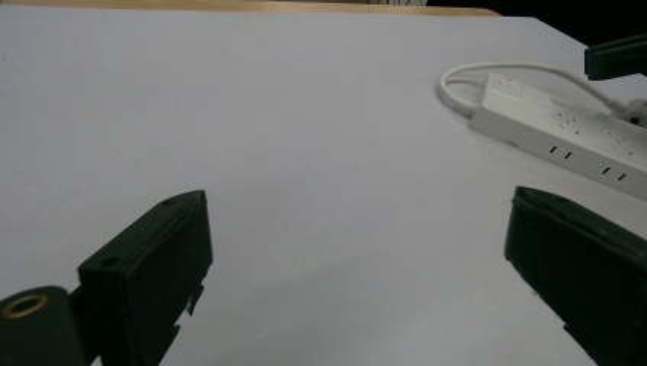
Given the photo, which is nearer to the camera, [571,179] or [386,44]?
[571,179]

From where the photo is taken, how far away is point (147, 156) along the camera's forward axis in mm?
209

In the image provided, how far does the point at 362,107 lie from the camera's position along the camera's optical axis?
0.295m

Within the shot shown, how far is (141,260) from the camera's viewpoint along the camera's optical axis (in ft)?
0.201

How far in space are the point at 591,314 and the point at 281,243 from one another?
0.456 ft

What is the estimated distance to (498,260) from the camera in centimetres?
20.0

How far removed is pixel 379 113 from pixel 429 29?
26.2 centimetres

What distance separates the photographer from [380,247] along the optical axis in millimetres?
192

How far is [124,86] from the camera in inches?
10.04

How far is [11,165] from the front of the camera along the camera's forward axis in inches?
7.33

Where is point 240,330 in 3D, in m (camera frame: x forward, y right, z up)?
(0.147, -0.037, -0.065)

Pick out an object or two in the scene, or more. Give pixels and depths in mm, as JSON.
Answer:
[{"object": "strip", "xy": [557, 130], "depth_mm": 281}]

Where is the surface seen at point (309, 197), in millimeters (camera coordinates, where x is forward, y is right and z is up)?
(209, -9, -9)

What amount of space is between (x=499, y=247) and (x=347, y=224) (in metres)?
0.099

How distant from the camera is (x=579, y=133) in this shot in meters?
0.283

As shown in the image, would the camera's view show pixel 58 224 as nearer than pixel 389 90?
Yes

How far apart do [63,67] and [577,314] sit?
340 mm

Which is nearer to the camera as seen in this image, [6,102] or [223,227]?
[223,227]
